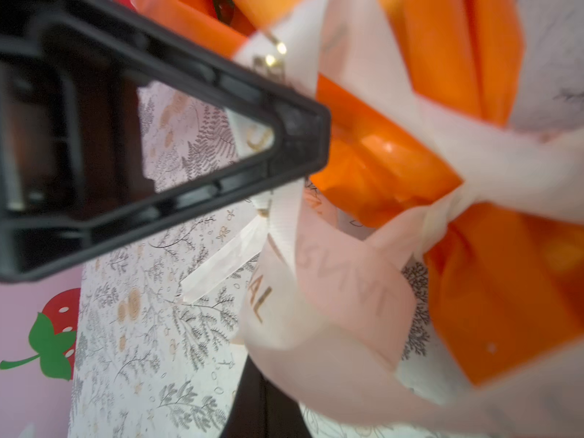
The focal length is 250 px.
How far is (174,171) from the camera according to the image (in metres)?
0.292

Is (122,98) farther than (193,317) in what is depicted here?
No

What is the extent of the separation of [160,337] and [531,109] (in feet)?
1.098

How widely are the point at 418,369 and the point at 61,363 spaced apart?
63.6 cm

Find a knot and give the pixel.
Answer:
(439, 216)

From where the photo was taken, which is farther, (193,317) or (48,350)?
(48,350)

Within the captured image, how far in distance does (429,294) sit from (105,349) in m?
0.436

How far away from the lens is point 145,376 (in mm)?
271

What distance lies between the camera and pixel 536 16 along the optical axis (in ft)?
0.390

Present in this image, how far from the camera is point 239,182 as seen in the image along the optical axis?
0.063 metres

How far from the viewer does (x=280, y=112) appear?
0.062 metres

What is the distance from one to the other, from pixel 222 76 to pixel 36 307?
2.110ft

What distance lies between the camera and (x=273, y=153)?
6.2cm

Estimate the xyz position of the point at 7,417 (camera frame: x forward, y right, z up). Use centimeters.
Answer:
(37.5, -48.3, -31.7)

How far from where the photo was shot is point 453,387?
120 millimetres

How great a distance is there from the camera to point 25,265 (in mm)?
49

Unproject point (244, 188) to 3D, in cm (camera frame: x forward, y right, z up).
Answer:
(6.2, -1.2, 0.7)

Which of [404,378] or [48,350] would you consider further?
[48,350]
